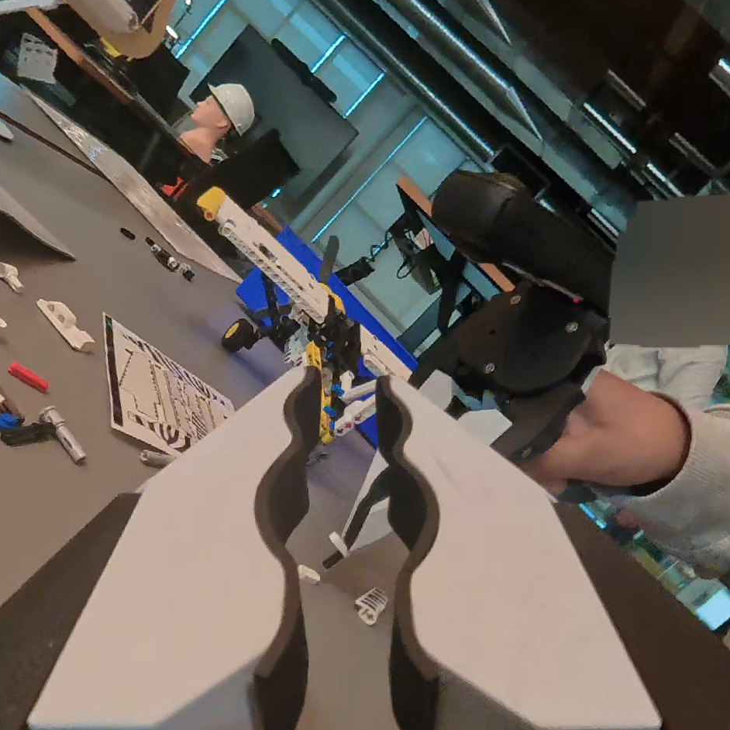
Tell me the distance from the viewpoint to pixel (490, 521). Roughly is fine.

0.09 meters

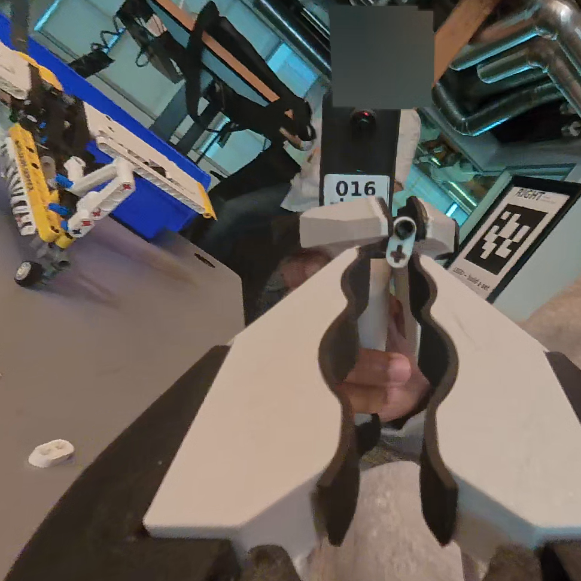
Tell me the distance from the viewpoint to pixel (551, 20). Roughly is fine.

2.28 meters

